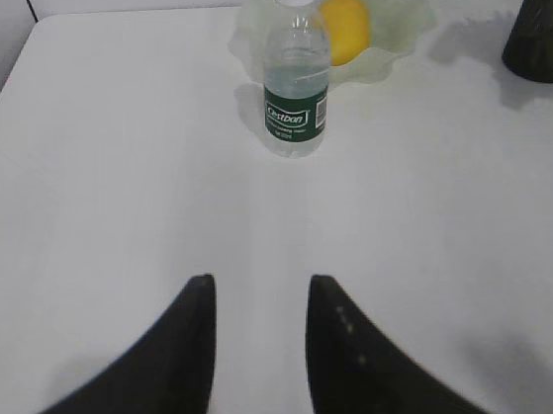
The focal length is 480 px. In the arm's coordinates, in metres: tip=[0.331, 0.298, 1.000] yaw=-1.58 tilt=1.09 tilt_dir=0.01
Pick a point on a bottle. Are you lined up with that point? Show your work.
Bottle: pixel (296, 59)
Going straight down, the gripper lands: below the image
Offset right in the image ~ 0.030 m
Offset up in the image ~ 0.281 m
Image right, in the arm's axes = (cos(yaw), sin(yaw)) = (cos(-1.58), sin(-1.58)) = (-0.009, -1.000)
Image up, in the arm's axes = (-sin(yaw), cos(yaw)) = (1.000, -0.009)
Move = offset right * image right + offset up * image up = 0.030 * (-0.009, -1.000) + 0.281 * (1.000, -0.009) = (0.281, -0.033) m
New position = tip + move = (0.331, 0.298) + (0.281, -0.033) = (0.612, 0.265) m
Length of the move = sqrt(0.281**2 + (-0.033)**2) = 0.283 m
Lined up (within 0.02 m)? 0.283 >= 0.02, so no
